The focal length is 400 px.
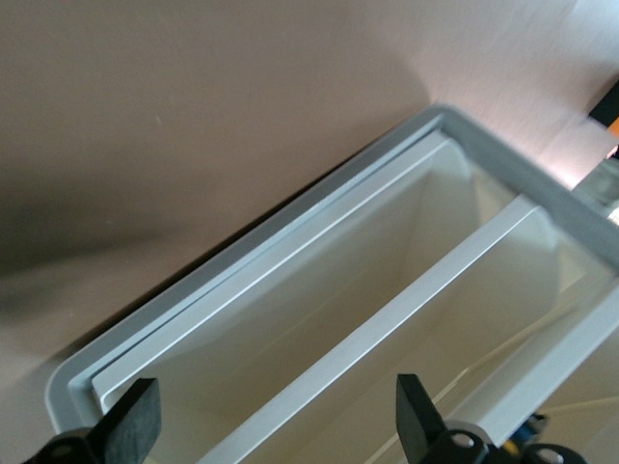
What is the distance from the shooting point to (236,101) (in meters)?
0.157

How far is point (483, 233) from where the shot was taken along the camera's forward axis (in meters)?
0.215

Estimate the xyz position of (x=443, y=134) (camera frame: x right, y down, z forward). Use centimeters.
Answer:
(8.0, -5.8, 24.1)

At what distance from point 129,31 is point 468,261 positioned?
0.589 ft

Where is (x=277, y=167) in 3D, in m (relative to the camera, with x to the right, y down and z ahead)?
(-0.016, -0.033, 0.206)

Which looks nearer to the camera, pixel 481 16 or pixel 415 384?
pixel 415 384

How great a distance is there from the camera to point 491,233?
8.46 inches

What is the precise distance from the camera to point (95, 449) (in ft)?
0.360

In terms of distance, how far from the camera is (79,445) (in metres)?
0.104

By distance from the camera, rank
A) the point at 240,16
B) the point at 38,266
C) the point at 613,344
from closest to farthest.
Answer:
the point at 240,16 → the point at 38,266 → the point at 613,344

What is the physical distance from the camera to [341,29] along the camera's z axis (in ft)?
0.538

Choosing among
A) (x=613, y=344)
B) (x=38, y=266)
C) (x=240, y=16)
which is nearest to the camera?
(x=240, y=16)

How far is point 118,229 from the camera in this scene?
0.167 metres

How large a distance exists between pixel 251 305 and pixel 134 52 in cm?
15.0

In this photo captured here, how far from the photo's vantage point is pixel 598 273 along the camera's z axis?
0.208m

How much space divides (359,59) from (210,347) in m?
0.175

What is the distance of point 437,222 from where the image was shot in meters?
0.285

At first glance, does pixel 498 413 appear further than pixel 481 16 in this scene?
No

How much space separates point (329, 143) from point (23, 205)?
0.469 ft

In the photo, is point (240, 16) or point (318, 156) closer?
point (240, 16)

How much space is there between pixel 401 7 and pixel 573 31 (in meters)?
0.227

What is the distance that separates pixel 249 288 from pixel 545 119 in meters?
0.416

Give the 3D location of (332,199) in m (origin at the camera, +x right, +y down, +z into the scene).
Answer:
(0.013, -0.018, 0.228)
